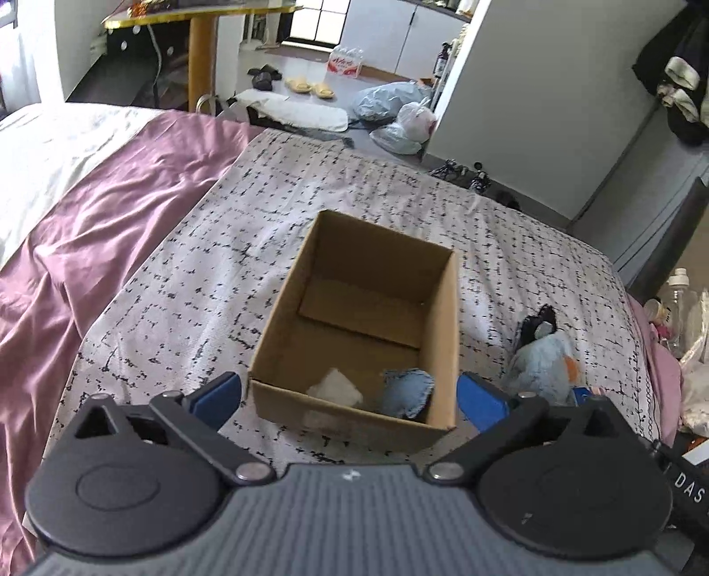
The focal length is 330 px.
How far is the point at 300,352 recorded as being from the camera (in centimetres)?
32.0

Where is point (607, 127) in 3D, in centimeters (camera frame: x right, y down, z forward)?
(115.9, -76.3, 99.1)

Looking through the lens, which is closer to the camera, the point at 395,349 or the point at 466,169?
the point at 395,349

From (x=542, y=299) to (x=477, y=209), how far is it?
198mm

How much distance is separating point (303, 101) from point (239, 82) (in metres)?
0.480

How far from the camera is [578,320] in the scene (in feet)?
1.485

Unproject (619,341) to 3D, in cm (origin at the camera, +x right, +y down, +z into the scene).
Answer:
(47.7, 7.9, 43.7)

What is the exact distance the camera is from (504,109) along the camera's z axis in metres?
1.130

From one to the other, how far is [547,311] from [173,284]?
0.433m

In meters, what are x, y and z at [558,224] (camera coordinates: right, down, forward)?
(1.076, -0.375, 1.431)

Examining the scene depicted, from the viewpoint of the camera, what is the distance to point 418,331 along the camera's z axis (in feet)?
1.180

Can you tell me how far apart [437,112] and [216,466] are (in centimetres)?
158.7

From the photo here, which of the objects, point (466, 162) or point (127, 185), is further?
point (466, 162)

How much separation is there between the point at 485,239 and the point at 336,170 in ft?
0.894

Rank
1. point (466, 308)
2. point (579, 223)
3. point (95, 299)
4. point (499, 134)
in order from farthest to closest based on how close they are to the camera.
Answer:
point (579, 223), point (499, 134), point (466, 308), point (95, 299)

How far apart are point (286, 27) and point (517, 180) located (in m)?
2.432

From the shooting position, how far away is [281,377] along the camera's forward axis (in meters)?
0.300

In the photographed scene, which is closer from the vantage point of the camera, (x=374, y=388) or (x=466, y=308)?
(x=374, y=388)

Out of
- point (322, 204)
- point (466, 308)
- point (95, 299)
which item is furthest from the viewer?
point (322, 204)

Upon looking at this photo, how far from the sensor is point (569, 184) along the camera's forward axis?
129.3cm

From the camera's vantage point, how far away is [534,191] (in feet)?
4.578

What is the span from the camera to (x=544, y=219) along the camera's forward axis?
55.53 inches

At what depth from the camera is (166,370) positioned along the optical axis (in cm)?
27.4
